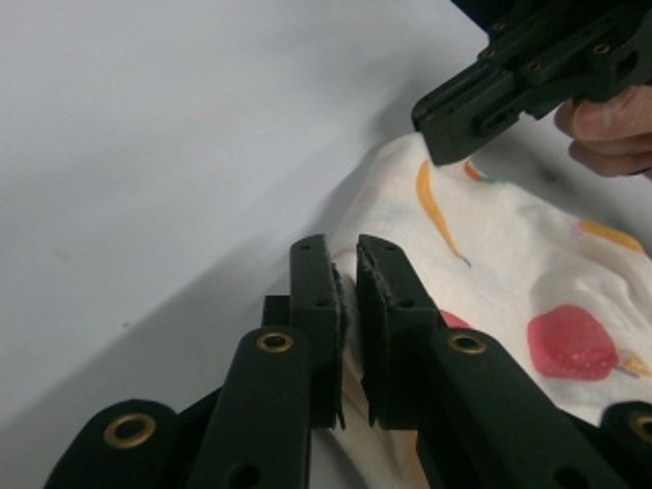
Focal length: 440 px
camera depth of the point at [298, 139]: 17 cm
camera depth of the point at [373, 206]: 13 cm
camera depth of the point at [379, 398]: 8 cm
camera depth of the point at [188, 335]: 11 cm
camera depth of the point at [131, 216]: 12 cm
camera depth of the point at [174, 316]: 11 cm
